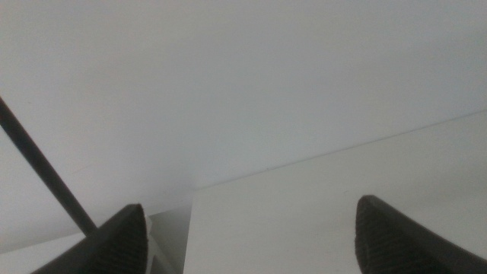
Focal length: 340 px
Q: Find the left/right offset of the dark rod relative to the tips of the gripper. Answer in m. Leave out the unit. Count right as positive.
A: -0.273
